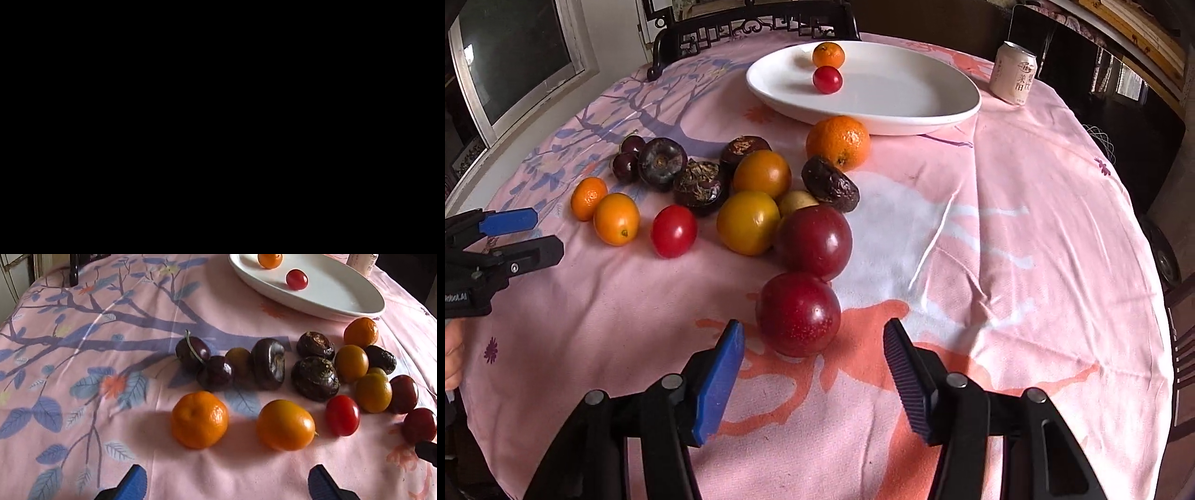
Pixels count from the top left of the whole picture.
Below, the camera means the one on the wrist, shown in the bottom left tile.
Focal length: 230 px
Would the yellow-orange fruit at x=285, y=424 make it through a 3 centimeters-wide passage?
no
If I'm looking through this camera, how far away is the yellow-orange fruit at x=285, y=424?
~14.3 centimeters
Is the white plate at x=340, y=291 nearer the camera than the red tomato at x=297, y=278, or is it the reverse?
the red tomato
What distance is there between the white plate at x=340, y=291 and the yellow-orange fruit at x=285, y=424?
~31.6 centimeters
